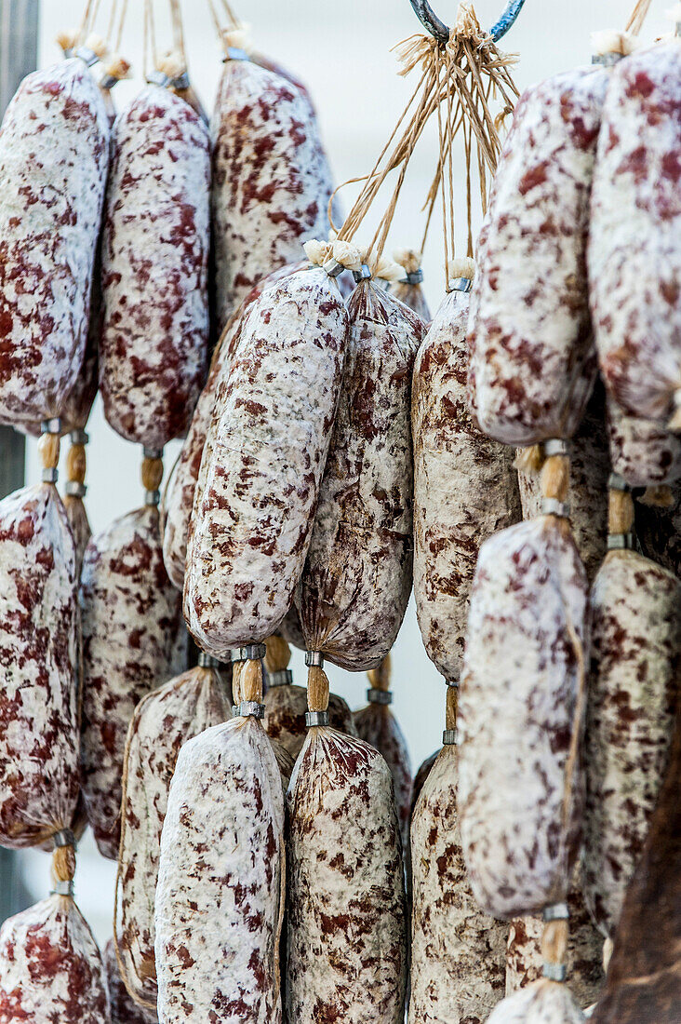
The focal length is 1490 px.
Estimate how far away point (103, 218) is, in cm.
74.0
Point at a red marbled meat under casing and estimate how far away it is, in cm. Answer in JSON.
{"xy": [154, 269], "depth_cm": 72.0}
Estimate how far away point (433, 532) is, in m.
0.65
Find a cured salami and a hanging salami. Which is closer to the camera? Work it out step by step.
Cured salami: at (525, 715), depth ≈ 54.6 cm
Hanging salami: at (451, 481), depth ≈ 64.9 cm
Depths: 54.6 < 64.9
Closer to the camera: cured salami
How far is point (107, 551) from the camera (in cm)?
76.0
